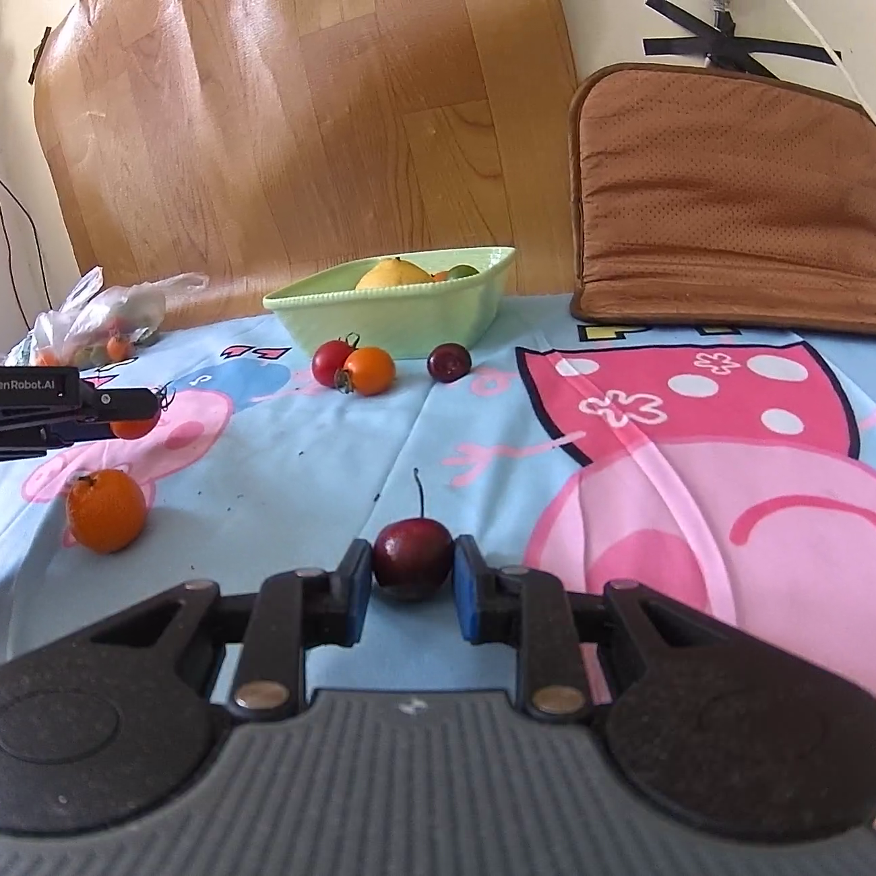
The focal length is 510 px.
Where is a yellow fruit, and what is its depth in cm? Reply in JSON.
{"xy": [389, 271], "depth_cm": 33.5}
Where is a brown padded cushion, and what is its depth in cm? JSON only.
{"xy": [730, 199], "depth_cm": 37.2}
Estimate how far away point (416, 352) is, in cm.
33.8
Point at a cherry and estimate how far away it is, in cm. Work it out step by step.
Pixel: (449, 360)
Edges: (427, 363), (471, 363)
Apparent size = 471 - 427 = 44 px
Physical size ≈ 2.6 cm
Depth = focal length · physical size / apparent size = 510 · 2.6 / 44 = 30.1 cm
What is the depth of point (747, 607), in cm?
12.2
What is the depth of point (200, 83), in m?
0.460
